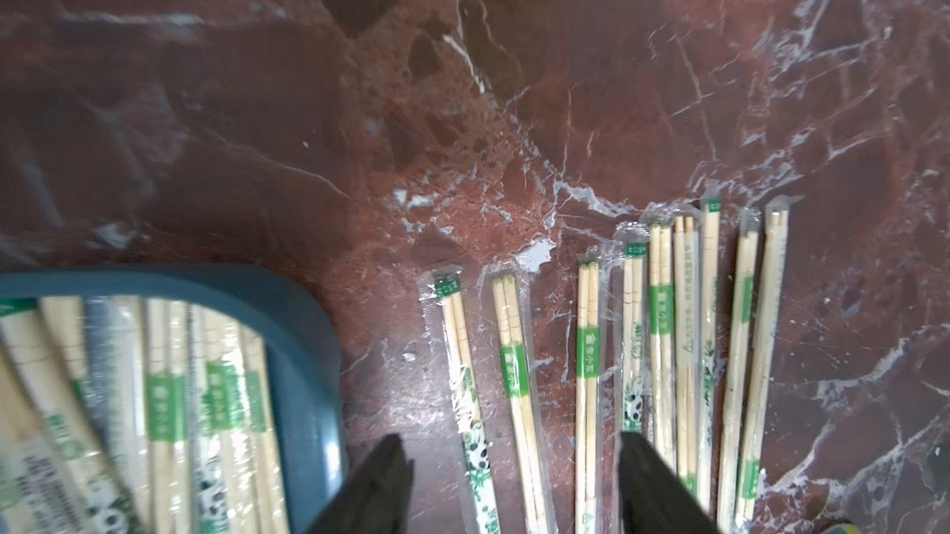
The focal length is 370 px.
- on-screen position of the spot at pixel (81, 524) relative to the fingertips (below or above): below
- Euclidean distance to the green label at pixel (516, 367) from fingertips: 9.2 cm
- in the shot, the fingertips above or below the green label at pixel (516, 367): below
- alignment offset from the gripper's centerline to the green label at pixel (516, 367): right 0.2 cm; down 4.9 cm
